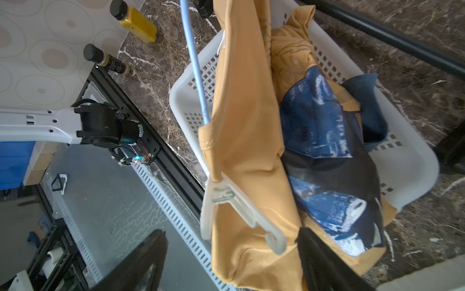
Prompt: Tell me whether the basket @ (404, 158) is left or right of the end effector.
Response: right

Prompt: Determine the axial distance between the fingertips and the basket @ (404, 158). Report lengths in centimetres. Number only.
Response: 11.9

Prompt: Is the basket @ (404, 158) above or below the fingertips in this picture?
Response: above

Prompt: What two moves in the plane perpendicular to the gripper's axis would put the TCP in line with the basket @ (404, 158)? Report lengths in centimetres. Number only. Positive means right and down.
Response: 22.2, 2.1

